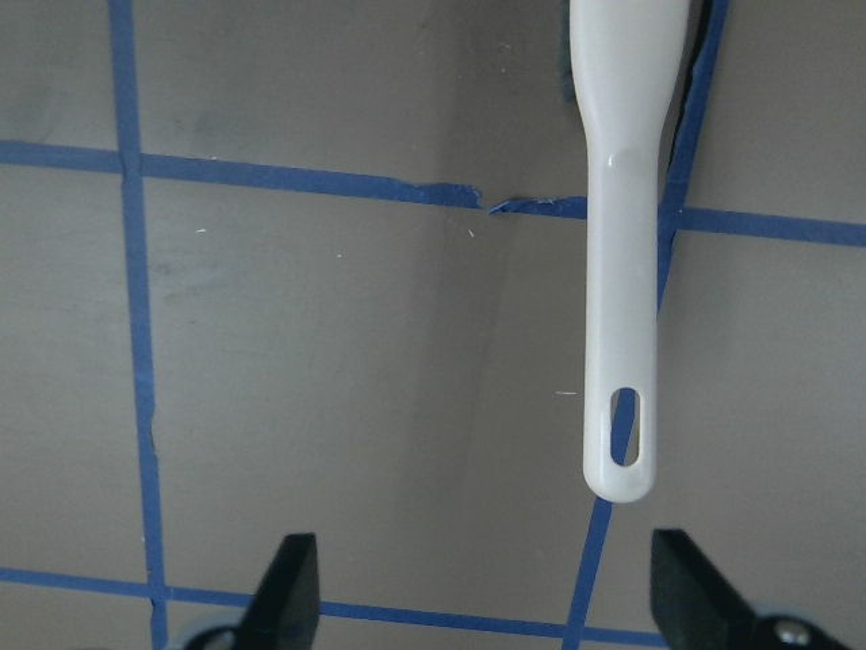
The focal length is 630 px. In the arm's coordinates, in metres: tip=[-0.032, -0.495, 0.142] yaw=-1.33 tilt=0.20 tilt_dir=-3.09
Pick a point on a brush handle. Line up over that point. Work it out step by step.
Brush handle: pixel (627, 41)
Going straight down, the gripper lands at: (472, 359)
Offset right in the image ≈ 0.048 m
Offset up in the image ≈ 0.131 m
Image right, in the arm's axes = (cos(yaw), sin(yaw)) = (cos(-1.33), sin(-1.33)) = (0.238, -0.971)
Image up, in the arm's axes = (-sin(yaw), cos(yaw)) = (0.971, 0.238)
Move = offset right × image right + offset up × image up = 0.048 × (0.238, -0.971) + 0.131 × (0.971, 0.238) = (0.139, -0.015) m
New position = tip + move = (-0.032, -0.495) + (0.139, -0.015) = (0.107, -0.510) m
Length of the move = √(0.139² + (-0.015)²) = 0.140 m
Lined up before the move (within 0.02 m)? 0.140 ≥ 0.02, so no
